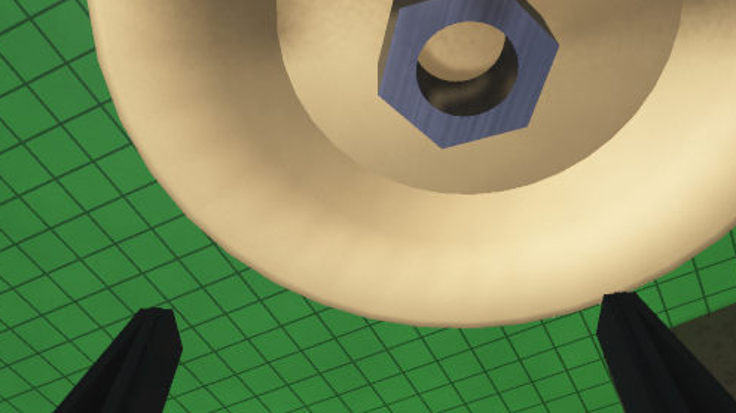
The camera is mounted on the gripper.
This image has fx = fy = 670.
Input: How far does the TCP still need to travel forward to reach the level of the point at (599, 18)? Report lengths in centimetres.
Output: about 8.9 centimetres
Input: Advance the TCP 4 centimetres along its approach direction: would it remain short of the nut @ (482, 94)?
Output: yes
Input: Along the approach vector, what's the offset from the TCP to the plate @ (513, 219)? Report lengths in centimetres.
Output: about 8.6 centimetres
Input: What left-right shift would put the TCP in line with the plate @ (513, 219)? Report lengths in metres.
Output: right: 0.039 metres
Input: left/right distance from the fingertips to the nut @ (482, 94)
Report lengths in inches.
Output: right: 1.0 inches
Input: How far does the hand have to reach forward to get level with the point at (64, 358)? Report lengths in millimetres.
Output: about 96 millimetres
